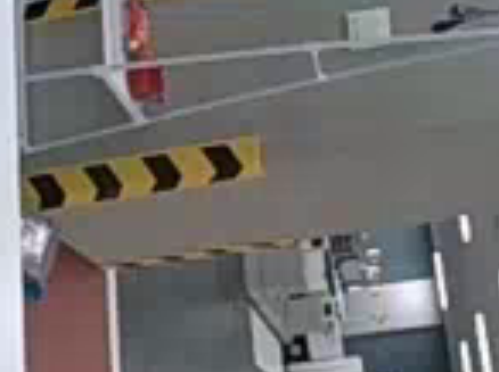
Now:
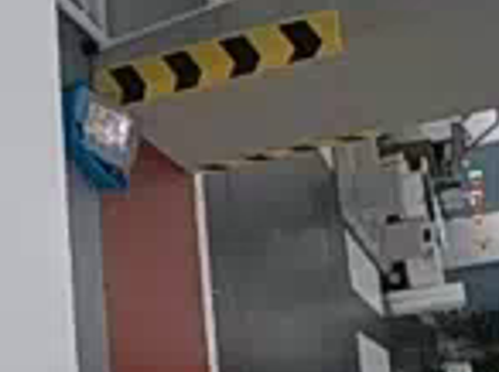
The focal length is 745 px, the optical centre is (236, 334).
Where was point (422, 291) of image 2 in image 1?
[322, 364]
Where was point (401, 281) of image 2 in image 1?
[302, 353]
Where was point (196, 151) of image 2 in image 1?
[112, 252]
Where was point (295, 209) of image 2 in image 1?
[202, 294]
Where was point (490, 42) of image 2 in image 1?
[400, 175]
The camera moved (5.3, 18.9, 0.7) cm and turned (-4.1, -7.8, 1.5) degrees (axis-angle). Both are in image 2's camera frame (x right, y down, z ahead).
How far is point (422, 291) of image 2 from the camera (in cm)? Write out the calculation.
Same point in image 1: (322, 364)
Lens distortion: small
With the camera's turn undone = (322, 364) rotated by (4.1, 7.8, -1.5) degrees = (427, 307)
Shift in y = 307 - 291 = 16 px
Pixels from centre = 307 - 334 = -27 px
Depth = (focal length * move down - pixels from centre * move ahead) / shift = (745 * 18.9 - (-27) * 0.7) / 16 = (14080.5 - (-18.9)) / 16 = 14099.4 / 16 = 881.2 cm
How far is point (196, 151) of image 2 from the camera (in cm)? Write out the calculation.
Same point in image 1: (112, 252)
Lens distortion: small
With the camera's turn undone = (112, 252) rotated by (4.1, 7.8, -1.5) degrees = (211, 201)
Shift in y = 201 - 151 = 50 px
Pixels from centre = 201 - 334 = -133 px
Depth = (focal length * move down - pixels from centre * move ahead) / shift = (745 * 18.9 - (-133) * 0.7) / 50 = (14080.5 - (-93.1)) / 50 = 14173.6 / 50 = 283.5 cm
